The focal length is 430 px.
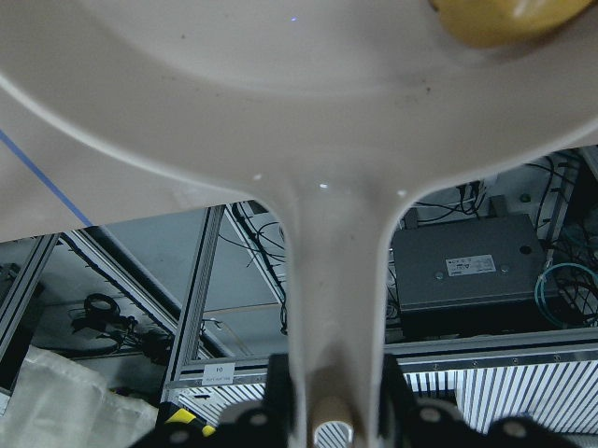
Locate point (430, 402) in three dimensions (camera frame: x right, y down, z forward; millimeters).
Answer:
(36, 49, 120)

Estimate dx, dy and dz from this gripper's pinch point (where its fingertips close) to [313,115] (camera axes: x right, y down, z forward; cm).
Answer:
(-0.7, -10.1, 0.8)

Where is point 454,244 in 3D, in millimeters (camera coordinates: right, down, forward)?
(483, 58, 1356)

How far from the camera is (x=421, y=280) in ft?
4.277

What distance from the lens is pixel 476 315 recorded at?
1256 mm

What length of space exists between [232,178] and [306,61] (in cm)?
6.4

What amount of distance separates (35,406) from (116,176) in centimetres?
129.4

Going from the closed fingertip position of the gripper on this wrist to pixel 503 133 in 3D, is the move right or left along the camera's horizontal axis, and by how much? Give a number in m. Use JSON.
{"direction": "right", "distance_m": 0.056}

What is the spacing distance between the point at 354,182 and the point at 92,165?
40.5 cm

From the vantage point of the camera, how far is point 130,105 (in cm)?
14.2

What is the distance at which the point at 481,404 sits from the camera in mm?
1045

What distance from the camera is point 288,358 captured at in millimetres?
152

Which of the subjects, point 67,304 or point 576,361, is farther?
point 67,304

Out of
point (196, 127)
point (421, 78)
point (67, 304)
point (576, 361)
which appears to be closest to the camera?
point (196, 127)

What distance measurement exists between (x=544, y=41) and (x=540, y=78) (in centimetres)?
1.6

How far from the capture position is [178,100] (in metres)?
0.155

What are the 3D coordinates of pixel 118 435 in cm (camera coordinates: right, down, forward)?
(-71.8, 83.0, 170.5)

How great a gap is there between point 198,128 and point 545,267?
1.320 metres

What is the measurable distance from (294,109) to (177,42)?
0.163 ft

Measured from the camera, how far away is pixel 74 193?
1.651 feet

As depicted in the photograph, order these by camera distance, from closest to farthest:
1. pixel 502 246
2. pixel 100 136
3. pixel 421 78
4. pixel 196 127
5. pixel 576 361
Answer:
pixel 100 136 → pixel 196 127 → pixel 421 78 → pixel 576 361 → pixel 502 246

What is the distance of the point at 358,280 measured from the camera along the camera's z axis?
141 millimetres

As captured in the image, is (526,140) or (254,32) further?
(254,32)

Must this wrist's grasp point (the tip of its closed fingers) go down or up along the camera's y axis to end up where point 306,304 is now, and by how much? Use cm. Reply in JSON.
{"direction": "up", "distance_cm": 3.2}

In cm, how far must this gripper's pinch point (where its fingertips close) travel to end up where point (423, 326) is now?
122.8

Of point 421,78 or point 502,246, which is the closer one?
point 421,78

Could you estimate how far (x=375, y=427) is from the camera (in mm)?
136
